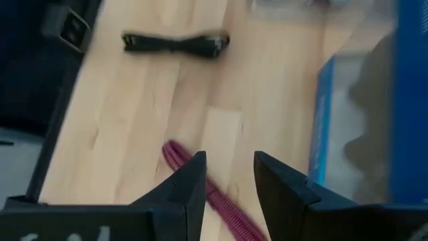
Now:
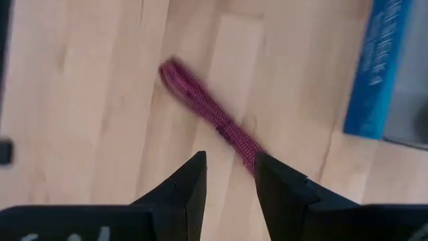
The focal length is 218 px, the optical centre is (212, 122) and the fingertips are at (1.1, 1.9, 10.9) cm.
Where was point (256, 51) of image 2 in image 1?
[236, 135]
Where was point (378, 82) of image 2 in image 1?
[318, 167]
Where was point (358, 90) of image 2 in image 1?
[310, 172]
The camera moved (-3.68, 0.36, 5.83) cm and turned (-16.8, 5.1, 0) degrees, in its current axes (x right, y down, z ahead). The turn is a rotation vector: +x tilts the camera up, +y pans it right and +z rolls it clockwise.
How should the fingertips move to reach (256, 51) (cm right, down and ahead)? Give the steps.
Match in image 1: (236, 135)
Lens distortion: small
Without the rotation = (236, 135) rotated by (16.8, -5.1, 0) degrees = (217, 70)
Parallax in x = 217 − 256 = -39 px
Pixels from centre = 217 − 212 = 5 px
Depth = (focal length × move right − pixels from centre × move ahead) ÷ parallax = (218 × (-3.68) − 5 × 5.83) ÷ (-39) = (-802.24 − 29.15) ÷ (-39) = -831.39 ÷ (-39) = 21.3 cm
Right of the camera = (x − centre x) × depth ÷ focal length = (256 − 212) × 21.3 ÷ 218 = 4.3 cm
Down from the camera = (y − centre y) × depth ÷ focal length = (51 − 122) × 21.3 ÷ 218 = -6.9 cm
From the fingertips = (right, down, depth) − fingertips = (4.3, -6.9, 21.3) − (1.1, 1.9, 10.9) = (3.2, -8.8, 10.4) cm
Is that point where the fingertips would close? no
